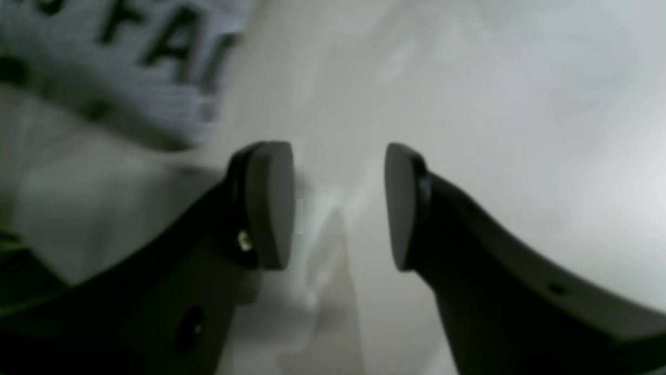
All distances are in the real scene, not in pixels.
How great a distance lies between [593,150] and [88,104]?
28.7 cm

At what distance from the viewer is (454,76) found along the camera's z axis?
16.2cm

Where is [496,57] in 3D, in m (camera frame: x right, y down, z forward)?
(0.089, -0.071, 0.159)

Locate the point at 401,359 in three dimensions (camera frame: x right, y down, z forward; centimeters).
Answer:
(3.6, 9.0, 15.5)

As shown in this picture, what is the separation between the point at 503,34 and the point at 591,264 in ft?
0.436

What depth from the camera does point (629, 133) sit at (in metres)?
0.153

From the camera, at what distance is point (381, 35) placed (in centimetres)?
16.5

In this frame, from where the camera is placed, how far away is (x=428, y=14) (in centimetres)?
16.3

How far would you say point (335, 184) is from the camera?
162 millimetres

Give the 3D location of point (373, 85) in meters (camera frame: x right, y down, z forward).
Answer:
(0.022, -0.057, 0.165)

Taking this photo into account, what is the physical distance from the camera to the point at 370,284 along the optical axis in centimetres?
15.7

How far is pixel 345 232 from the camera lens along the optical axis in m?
0.160

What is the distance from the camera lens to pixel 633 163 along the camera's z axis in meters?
0.153

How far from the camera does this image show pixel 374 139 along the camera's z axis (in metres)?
0.163

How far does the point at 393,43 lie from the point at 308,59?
48mm

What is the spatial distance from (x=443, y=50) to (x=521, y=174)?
8.1 centimetres

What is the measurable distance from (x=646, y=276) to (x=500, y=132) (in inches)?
4.25

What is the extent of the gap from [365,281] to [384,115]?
9.1 centimetres
